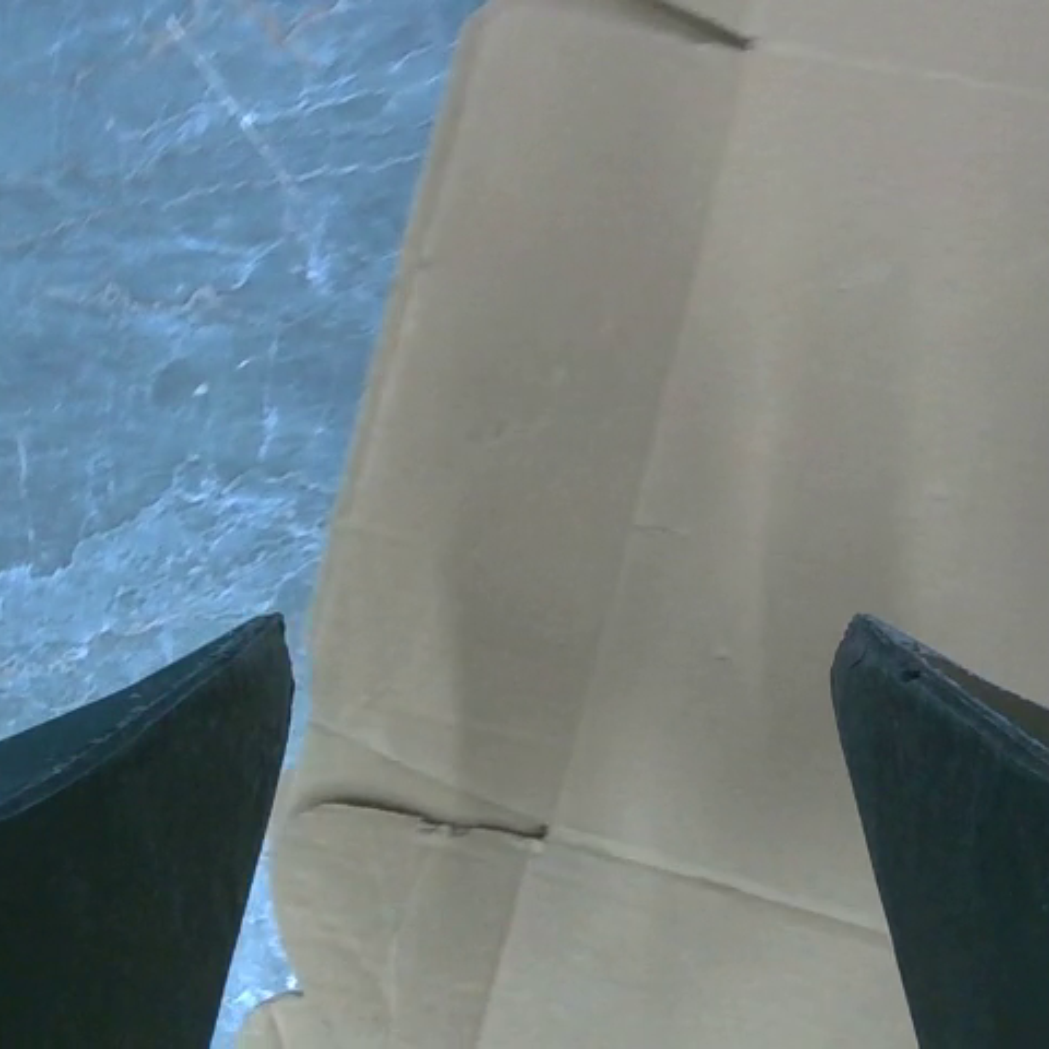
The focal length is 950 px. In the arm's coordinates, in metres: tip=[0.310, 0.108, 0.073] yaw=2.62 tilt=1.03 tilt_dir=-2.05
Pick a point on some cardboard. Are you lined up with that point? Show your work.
Cardboard: pixel (945, 315)
Going straight down, the gripper lands at: (583, 640)
Error right in the picture ≈ 0.079 m
Error up in the picture ≈ 0.070 m
Picture right, in the arm's axes = (cos(yaw), sin(yaw)) = (cos(2.62), sin(2.62)) = (-0.867, 0.498)
Picture up, in the arm's axes = (-sin(yaw), cos(yaw)) = (-0.498, -0.867)
Move = error right × picture right + error up × picture up = 0.079 × (-0.867, 0.498) + 0.070 × (-0.498, -0.867) = (-0.103, -0.021) m
Target = tip + move = (0.310, 0.108) + (-0.103, -0.021) = (0.207, 0.087) m
Distance to move = √((-0.103)² + (-0.021)²) = 0.105 m
Lined up (within 0.02 m)? 0.105 ≥ 0.02, so no
